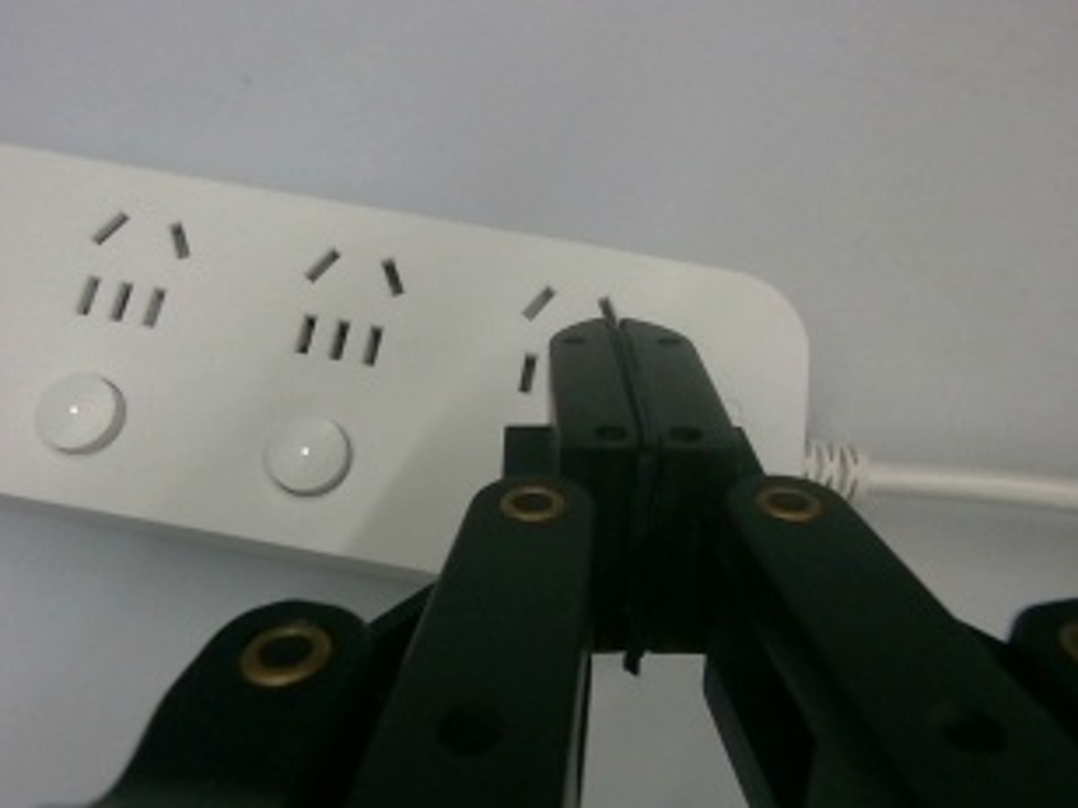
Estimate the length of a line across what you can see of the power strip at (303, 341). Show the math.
Physical size ~ 6.7 cm
Edge pixels: (268, 543), (327, 205)
Size in pixels = sqrt((327 - 268)**2 + (543 - 205)**2) = 343 px
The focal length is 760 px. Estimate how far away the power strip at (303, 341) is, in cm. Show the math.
Distance from the camera = focal length * physical size / size in pixels = 760 * 6.7 / 343 = 14.8 cm
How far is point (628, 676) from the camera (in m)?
0.159
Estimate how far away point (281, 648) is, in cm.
6.2
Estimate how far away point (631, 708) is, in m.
0.157
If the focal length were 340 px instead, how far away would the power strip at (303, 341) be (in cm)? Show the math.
Distance from the camera = focal length * physical size / size in pixels = 340 * 6.7 / 343 = 6.6 cm
